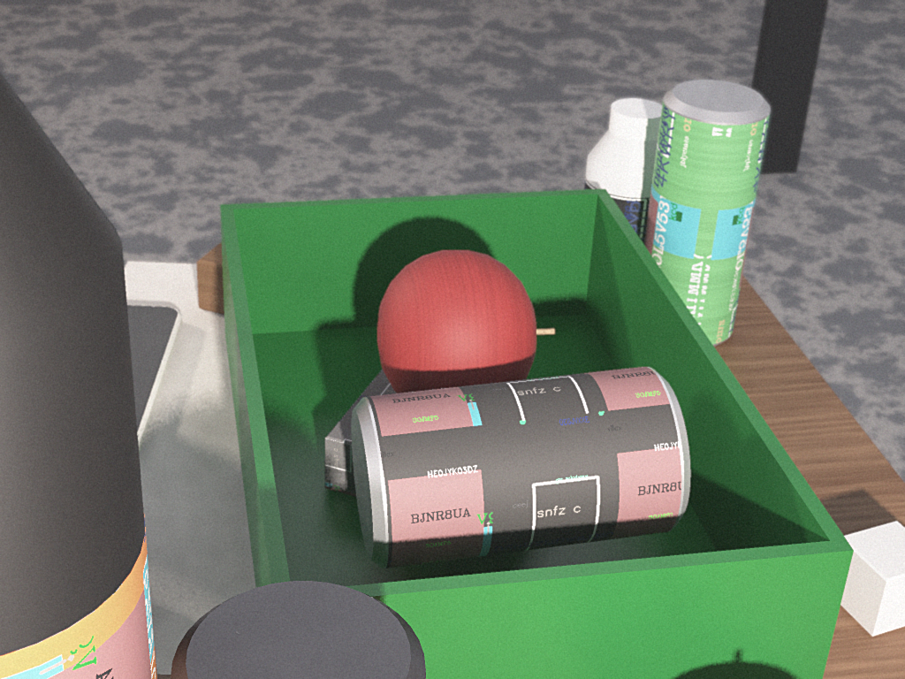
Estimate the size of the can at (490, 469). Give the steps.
True size ≈ 12.7 cm
Edges: (356, 485), (687, 446)
Size in pixels = √((687 − 356)² + (485 − 446)²) = 333 px
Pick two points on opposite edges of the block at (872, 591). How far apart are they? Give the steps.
True size ≈ 4.3 cm
Edges: (872, 528), (872, 636)
Size in pixels = 636 − 528 = 108 px
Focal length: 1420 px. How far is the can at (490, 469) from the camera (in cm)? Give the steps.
Depth = focal length × true size / size in pixels = 1420 × 12.7 / 333 = 54.2 cm
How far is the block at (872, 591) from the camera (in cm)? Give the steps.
Depth = focal length × true size / size in pixels = 1420 × 4.3 / 108 = 56.5 cm
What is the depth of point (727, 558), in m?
0.483
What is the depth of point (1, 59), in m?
3.326
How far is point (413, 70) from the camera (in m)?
3.396
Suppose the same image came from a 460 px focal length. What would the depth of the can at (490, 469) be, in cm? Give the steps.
Depth = focal length × true size / size in pixels = 460 × 12.7 / 333 = 17.5 cm
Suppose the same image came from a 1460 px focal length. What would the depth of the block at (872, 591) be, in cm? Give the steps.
Depth = focal length × true size / size in pixels = 1460 × 4.3 / 108 = 58.1 cm
